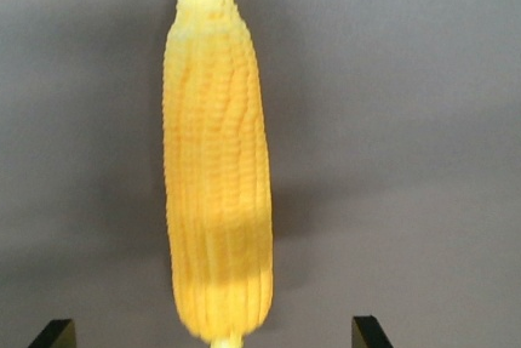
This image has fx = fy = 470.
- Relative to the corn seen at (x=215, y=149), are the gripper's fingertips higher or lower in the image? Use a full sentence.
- The gripper's fingertips are lower in the image.
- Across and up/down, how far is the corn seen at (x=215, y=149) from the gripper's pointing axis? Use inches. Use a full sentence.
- Aligning the claw with the corn seen at (x=215, y=149) in the gripper's frame takes 0.1 inches to the left and 2.2 inches up.
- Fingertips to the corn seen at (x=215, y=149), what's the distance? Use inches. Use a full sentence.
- The corn seen at (x=215, y=149) lies roughly 2.9 inches from the fingertips.
